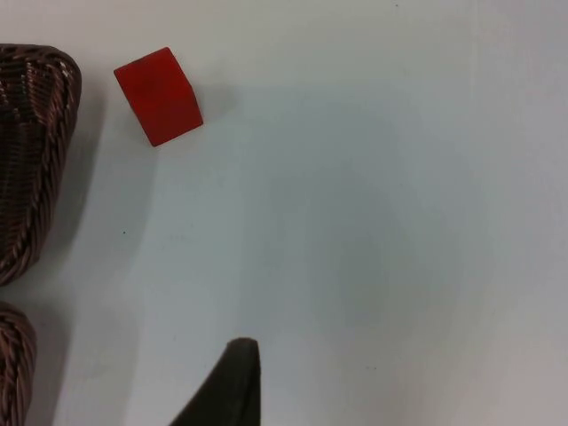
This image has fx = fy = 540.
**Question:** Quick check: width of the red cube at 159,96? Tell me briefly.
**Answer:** The width of the red cube at 159,96 is 4.8 cm.

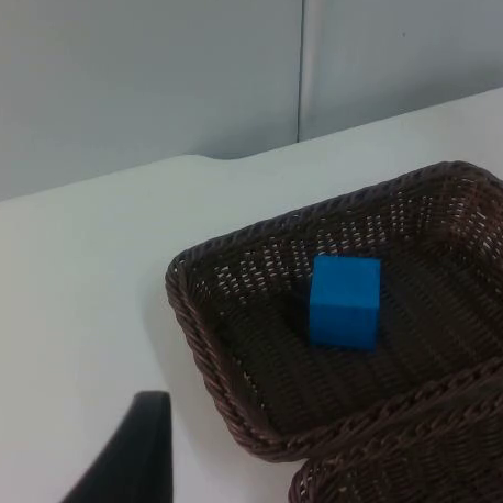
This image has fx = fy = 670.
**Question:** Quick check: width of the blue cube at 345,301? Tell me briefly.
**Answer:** The width of the blue cube at 345,301 is 4.9 cm.

